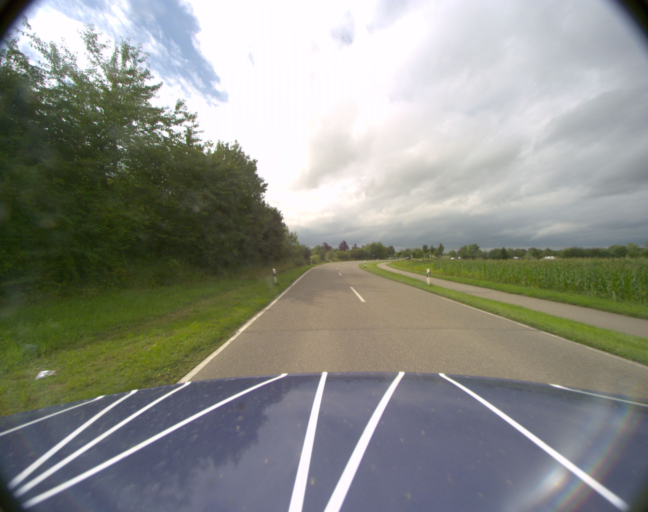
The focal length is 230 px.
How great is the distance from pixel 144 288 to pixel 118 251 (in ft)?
7.60

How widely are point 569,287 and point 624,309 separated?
3007 mm

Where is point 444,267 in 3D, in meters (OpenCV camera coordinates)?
(13.94, 1.03, 26.63)

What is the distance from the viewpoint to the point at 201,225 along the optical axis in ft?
47.5

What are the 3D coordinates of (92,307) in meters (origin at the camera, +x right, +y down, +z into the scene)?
(-7.35, 1.56, 7.17)

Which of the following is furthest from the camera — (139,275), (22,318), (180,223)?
(180,223)

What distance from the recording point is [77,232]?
903cm

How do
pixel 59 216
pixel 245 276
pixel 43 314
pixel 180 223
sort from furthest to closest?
pixel 245 276 > pixel 180 223 > pixel 59 216 > pixel 43 314

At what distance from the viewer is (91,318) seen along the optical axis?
610 cm

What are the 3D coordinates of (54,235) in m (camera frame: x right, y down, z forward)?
(-9.21, -0.77, 7.74)

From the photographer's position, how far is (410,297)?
968cm

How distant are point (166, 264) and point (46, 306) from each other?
247 inches

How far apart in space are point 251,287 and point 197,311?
5.70m

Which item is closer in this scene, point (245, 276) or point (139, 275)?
point (139, 275)

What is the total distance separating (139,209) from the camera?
36.6 feet

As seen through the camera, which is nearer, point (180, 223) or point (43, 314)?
point (43, 314)

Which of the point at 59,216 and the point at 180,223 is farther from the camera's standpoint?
the point at 180,223

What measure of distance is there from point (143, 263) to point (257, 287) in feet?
20.7

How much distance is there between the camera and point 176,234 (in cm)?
1356

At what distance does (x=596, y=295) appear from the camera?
10.1m

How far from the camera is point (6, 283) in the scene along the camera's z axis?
7333 mm

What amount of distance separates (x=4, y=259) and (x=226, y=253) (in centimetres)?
878

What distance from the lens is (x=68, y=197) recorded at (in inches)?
341
